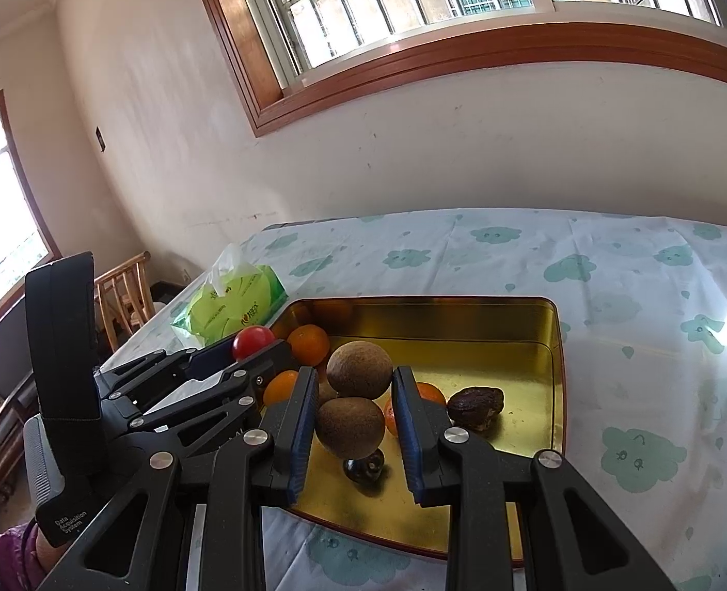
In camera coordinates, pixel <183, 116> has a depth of 0.897 meters.
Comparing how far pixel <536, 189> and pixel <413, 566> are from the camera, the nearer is pixel <413, 566>.
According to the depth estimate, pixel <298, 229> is 0.630 meters from the camera.
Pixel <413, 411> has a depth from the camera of 0.088 meters.
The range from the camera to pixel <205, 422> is 0.116 meters.
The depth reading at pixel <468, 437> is 0.074 meters.
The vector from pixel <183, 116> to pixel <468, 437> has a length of 1.279 meters.
